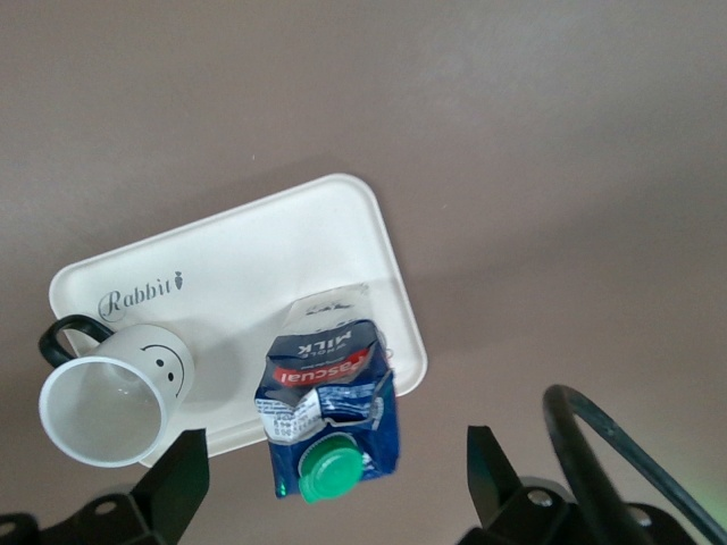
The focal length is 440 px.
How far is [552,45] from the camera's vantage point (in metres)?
0.370

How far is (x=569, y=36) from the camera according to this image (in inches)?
14.51

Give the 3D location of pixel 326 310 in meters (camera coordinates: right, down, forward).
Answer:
(-0.032, 0.029, 0.352)

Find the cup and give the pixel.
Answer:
[115,396]

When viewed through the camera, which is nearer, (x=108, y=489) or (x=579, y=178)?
(x=579, y=178)

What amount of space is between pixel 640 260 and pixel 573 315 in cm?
8.1

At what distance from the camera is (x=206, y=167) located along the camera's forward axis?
14.84 inches

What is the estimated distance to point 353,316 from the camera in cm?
32.9

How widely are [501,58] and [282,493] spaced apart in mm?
365

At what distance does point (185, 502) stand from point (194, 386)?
0.313 m

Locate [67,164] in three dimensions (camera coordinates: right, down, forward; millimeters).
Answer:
(-254, -94, 370)

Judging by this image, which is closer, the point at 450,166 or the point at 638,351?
the point at 450,166

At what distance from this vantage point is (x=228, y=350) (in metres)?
0.413

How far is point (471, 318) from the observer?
0.426 metres

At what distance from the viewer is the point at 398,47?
363 mm

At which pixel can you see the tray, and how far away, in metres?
(237, 285), 0.398 metres

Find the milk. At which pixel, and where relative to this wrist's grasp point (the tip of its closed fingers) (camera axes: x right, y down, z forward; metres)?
(327,396), offset (-0.009, 0.002, 0.058)

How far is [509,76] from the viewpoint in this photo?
0.374 metres

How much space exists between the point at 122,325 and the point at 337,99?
281 millimetres

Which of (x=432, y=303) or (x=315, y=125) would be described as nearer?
(x=315, y=125)
